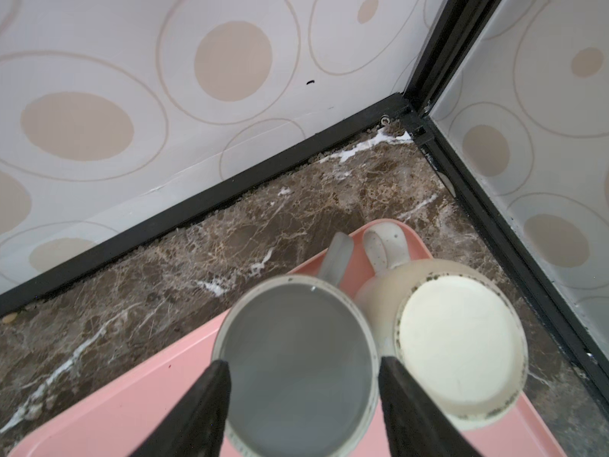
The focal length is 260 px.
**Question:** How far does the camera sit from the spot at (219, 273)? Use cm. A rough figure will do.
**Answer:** 24 cm

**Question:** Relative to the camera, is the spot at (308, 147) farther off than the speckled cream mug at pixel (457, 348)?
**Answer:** Yes

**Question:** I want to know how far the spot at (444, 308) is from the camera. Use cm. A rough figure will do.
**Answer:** 13 cm

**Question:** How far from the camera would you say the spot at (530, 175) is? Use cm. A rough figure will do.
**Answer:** 26 cm

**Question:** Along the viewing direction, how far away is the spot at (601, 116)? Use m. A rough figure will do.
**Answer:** 0.19 m

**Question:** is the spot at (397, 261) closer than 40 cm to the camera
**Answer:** Yes

